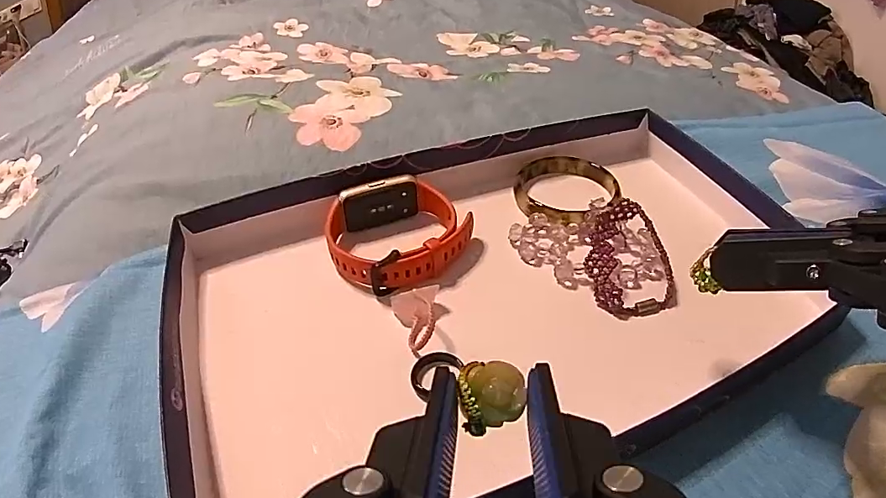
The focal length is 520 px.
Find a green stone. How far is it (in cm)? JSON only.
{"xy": [499, 385], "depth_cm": 12.4}
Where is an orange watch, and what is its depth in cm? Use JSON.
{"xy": [391, 199], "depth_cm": 26.7}
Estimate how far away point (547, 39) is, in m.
0.817
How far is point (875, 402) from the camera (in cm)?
18.6
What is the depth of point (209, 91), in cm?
50.1
